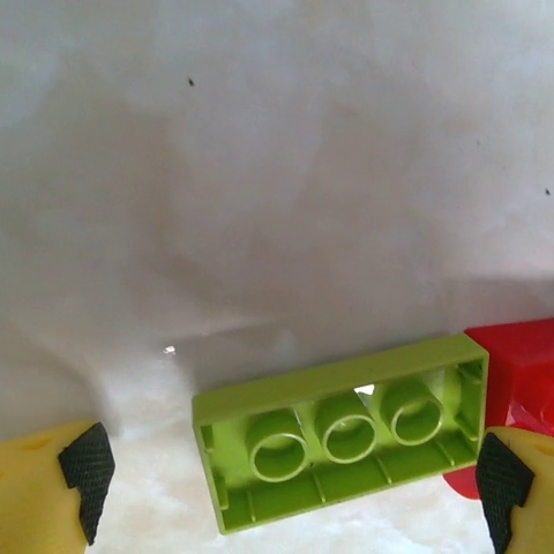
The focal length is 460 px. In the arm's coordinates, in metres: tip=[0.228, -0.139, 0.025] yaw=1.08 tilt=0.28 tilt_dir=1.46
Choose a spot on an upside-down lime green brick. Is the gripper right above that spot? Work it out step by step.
Upside-down lime green brick: at (343, 429)
Going straight down, the gripper lands at: (289, 438)
Gap right in the picture ≈ 0.014 m
Gap up in the picture ≈ -0.003 m
Picture right, in the arm's axes = (cos(yaw), sin(yaw)) = (cos(1.08), sin(1.08)) = (0.471, 0.882)
Picture up, in the arm's axes = (-sin(yaw), cos(yaw)) = (-0.882, 0.471)
Move = gap right * picture right + gap up * picture up = 0.014 * (0.471, 0.882) + (-0.003) * (-0.882, 0.471) = (0.009, 0.011) m
Target = tip + move = (0.228, -0.139) + (0.009, 0.011) = (0.237, -0.128) m
Length of the move = sqrt(0.009^2 + 0.011^2) = 0.014 m
Lined up (within 0.02 m)? 0.014 < 0.02, so yes
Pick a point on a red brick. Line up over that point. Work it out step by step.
Red brick: at (551, 387)
Going straight down, the gripper lands at: (289, 438)
Gap right in the picture ≈ 0.054 m
Gap up in the picture ≈ 0.011 m
Picture right, in the arm's axes = (cos(yaw), sin(yaw)) = (cos(1.08), sin(1.08)) = (0.471, 0.882)
Picture up, in the arm's axes = (-sin(yaw), cos(yaw)) = (-0.882, 0.471)
Move = gap right * picture right + gap up * picture up = 0.054 * (0.471, 0.882) + 0.011 * (-0.882, 0.471) = (0.016, 0.053) m
Target = tip + move = (0.228, -0.139) + (0.016, 0.053) = (0.244, -0.086) m
Length of the move = sqrt(0.016^2 + 0.053^2) = 0.055 m
Already lined up (within 0.02 m)? 0.055 >= 0.02, so no
